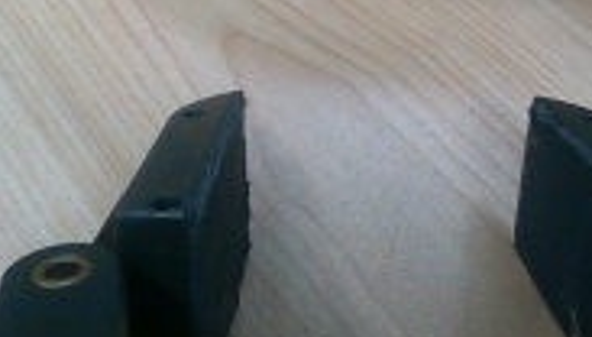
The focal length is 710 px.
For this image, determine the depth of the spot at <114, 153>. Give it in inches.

4.6 in

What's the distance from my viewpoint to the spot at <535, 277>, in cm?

10.3 cm

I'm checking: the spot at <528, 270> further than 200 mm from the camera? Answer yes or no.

no

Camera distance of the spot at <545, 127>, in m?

0.087 m

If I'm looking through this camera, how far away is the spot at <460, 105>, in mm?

122 mm

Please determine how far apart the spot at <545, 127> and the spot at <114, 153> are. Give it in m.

0.067 m

